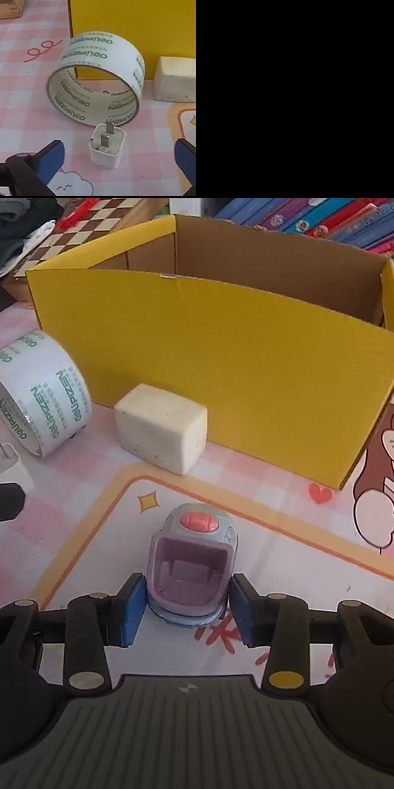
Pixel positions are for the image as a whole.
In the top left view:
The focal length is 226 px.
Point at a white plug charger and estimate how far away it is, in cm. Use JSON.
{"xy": [107, 146], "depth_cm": 17.5}
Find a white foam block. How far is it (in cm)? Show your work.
Position in the image: (181, 79)
Opposite edges: (179, 102), (182, 57)
Apparent size = √((182 − 179)² + (102 − 57)²) = 45 px
True size ≈ 4.9 cm
Depth = focal length × true size / apparent size = 226 × 4.9 / 45 = 24.6 cm
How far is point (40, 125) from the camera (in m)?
0.218
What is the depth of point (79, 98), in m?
0.233
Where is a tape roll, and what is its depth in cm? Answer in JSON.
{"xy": [97, 78], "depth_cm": 26.3}
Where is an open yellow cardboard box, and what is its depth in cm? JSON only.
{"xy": [175, 25], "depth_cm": 21.1}
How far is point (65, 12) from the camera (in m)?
0.372
